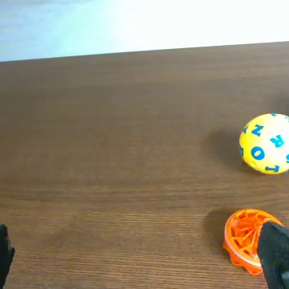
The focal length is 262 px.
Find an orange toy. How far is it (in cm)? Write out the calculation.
Pixel: (248, 238)
Edge pixels: (236, 265), (259, 210)
Size in the image = sqrt((259 - 236)^2 + (265 - 210)^2) = 60 px
True size ≈ 5.3 cm
Depth = focal length * true size / size in the image = 262 * 5.3 / 60 = 23.1 cm
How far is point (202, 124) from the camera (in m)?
0.372
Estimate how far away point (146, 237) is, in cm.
25.2
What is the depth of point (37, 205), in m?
0.296
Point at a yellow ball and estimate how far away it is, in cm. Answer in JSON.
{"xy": [273, 143], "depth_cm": 25.5}
